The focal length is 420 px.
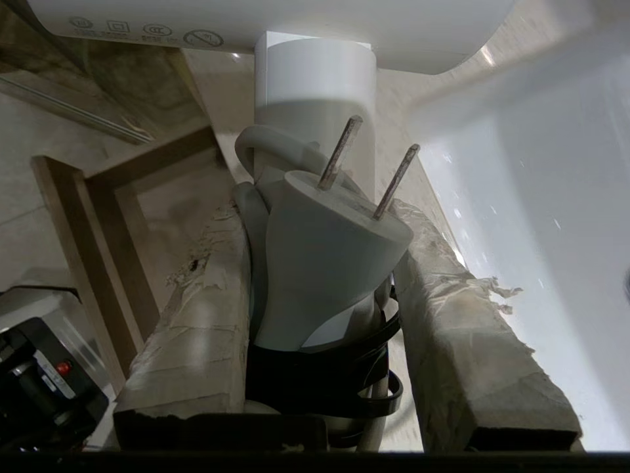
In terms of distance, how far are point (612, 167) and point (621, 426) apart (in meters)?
0.25

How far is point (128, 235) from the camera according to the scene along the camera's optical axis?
2.698 ft

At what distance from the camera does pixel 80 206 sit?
2.354 feet

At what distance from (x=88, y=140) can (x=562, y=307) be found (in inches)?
43.64

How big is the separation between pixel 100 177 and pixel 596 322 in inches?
30.86

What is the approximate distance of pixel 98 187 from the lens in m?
0.79

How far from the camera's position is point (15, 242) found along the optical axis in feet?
3.50

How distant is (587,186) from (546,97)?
0.10 m

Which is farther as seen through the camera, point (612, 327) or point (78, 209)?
point (78, 209)

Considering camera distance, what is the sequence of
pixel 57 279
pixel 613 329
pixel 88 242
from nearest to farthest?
pixel 613 329 → pixel 88 242 → pixel 57 279

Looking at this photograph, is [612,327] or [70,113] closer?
[612,327]

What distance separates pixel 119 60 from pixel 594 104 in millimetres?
622

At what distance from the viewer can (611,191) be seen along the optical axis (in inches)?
17.60

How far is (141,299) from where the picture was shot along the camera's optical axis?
77.9 centimetres

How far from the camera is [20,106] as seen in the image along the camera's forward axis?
108.8cm

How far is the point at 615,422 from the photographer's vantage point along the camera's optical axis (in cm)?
42.9

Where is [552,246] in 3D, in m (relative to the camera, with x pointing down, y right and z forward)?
(0.010, 0.240, 0.445)

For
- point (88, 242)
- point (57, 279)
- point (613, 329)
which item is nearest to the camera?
point (613, 329)

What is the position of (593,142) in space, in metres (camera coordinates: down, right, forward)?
(-0.095, 0.281, 0.448)

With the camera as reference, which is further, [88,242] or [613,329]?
[88,242]

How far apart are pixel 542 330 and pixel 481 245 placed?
0.10 metres

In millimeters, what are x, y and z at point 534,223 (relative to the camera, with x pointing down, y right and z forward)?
(-13, 222, 445)

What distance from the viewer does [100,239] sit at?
0.73 m
